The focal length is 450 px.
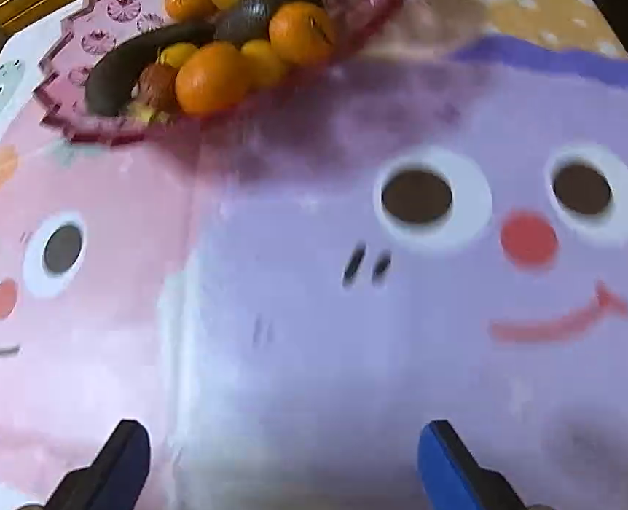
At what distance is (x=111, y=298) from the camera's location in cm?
26.3

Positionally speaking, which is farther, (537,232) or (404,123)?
(404,123)

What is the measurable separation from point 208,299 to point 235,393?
5.6cm

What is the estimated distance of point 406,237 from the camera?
236mm

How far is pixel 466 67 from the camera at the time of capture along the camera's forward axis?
270 mm

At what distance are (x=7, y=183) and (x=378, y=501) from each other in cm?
39.2

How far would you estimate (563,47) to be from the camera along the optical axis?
26.3 cm

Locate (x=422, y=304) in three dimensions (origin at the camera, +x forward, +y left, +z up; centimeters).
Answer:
(22.1, -5.5, -2.4)

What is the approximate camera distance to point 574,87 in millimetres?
250

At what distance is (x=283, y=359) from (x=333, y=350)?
0.026 metres

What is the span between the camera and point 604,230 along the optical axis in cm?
21.3

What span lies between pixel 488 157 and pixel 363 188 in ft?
0.252

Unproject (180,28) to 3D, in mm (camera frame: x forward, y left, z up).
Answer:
(306, 100, 180)

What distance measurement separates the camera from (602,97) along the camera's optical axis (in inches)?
9.57

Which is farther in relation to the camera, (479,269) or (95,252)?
(95,252)

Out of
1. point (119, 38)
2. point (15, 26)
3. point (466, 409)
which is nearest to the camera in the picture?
point (466, 409)

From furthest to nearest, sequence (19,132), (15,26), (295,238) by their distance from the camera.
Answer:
1. (15,26)
2. (19,132)
3. (295,238)

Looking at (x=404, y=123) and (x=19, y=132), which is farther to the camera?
(x=19, y=132)

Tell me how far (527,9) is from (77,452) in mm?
449

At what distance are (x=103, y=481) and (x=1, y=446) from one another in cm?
26.1

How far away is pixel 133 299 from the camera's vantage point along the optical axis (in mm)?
258

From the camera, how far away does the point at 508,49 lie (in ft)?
0.888

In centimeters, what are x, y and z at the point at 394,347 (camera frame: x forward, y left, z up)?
(21.6, -4.0, -4.5)
